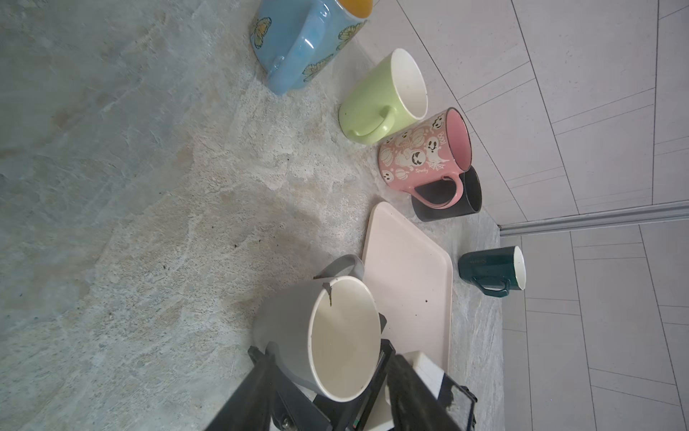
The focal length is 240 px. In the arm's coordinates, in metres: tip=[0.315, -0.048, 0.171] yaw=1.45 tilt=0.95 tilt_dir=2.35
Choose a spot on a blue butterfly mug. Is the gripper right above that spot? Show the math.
Blue butterfly mug: at (302, 32)
Spot straight below the gripper: (208, 325)
Offset right in the picture ≈ 0.021 m
Offset up in the picture ≈ 0.223 m
Picture right, in the arm's axes = (cos(yaw), sin(yaw)) = (cos(1.45), sin(1.45)) = (0.121, 0.993)
Picture up, in the arm's axes = (-sin(yaw), cos(yaw)) = (-0.993, 0.121)
Move = offset right × picture right + offset up × picture up = 0.021 × (0.121, 0.993) + 0.223 × (-0.993, 0.121) = (-0.219, 0.048) m
New position = tip + move = (0.315, -0.048) + (-0.219, 0.048) = (0.096, 0.000) m
Distance to move = √((-0.219)² + 0.048²) = 0.224 m
Lined up (within 0.02 m)? 0.224 ≥ 0.02, so no
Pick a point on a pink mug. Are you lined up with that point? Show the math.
Pink mug: at (424, 154)
Spot straight below the gripper: (208, 325)
Offset right in the picture ≈ 0.242 m
Offset up in the picture ≈ 0.204 m
Picture right, in the arm's axes = (cos(yaw), sin(yaw)) = (cos(1.45), sin(1.45)) = (0.121, 0.993)
Picture up, in the arm's axes = (-sin(yaw), cos(yaw)) = (-0.993, 0.121)
Move = offset right × picture right + offset up × picture up = 0.242 × (0.121, 0.993) + 0.204 × (-0.993, 0.121) = (-0.173, 0.265) m
New position = tip + move = (0.315, -0.048) + (-0.173, 0.265) = (0.142, 0.217) m
Distance to move = √((-0.173)² + 0.265²) = 0.316 m
Lined up (within 0.02 m)? 0.316 ≥ 0.02, so no
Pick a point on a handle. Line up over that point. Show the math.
Handle: at (288, 68)
Spot straight below the gripper: (208, 325)
Offset right in the picture ≈ 0.023 m
Offset up in the picture ≈ 0.209 m
Picture right, in the arm's axes = (cos(yaw), sin(yaw)) = (cos(1.45), sin(1.45)) = (0.121, 0.993)
Picture up, in the arm's axes = (-sin(yaw), cos(yaw)) = (-0.993, 0.121)
Move = offset right × picture right + offset up × picture up = 0.023 × (0.121, 0.993) + 0.209 × (-0.993, 0.121) = (-0.205, 0.048) m
New position = tip + move = (0.315, -0.048) + (-0.205, 0.048) = (0.110, 0.000) m
Distance to move = √((-0.205)² + 0.048²) = 0.211 m
Already lined up (within 0.02 m)? 0.211 ≥ 0.02, so no
